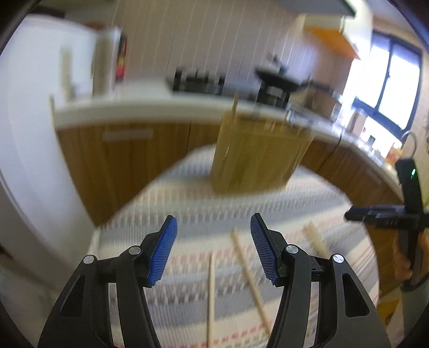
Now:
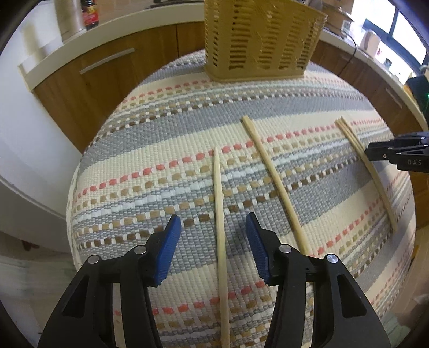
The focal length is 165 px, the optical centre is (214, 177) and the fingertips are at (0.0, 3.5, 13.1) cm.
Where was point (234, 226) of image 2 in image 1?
[219, 303]
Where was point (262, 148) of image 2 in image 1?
[243, 254]
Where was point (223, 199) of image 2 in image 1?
[214, 286]
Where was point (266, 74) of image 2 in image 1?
[256, 189]
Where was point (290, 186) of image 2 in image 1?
[258, 281]
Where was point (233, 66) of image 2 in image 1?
[232, 183]
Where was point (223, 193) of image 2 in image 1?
[214, 282]
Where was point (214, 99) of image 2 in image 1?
[215, 210]
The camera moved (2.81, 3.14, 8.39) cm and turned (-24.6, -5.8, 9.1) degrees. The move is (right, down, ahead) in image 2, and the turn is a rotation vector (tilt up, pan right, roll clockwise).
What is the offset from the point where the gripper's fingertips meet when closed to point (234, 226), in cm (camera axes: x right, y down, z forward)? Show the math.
Match in image 1: (219, 303)
Lens distortion: too large to triangulate
Depth ≈ 12.9 cm
Right of the camera ≈ 1.6 cm
Down from the camera ≈ 4.0 cm
Offset = (right, down, depth) - fingertips = (1.6, 4.0, 12.9) - (0.0, 3.5, 13.1) = (1.6, 0.5, -0.2) cm
Is that point where the fingertips would close? yes
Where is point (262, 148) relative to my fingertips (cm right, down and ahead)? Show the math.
Match in image 1: (243, 254)
Lens distortion: too large to triangulate
Depth ≈ 15.6 cm
Right of the camera ≈ 4.8 cm
Down from the camera ≈ -2.9 cm
Offset = (right, down, depth) - fingertips = (4.8, -2.9, 15.6) - (0.0, 3.5, 13.1) = (4.8, -6.4, 2.5) cm
Is that point where the fingertips would close? no
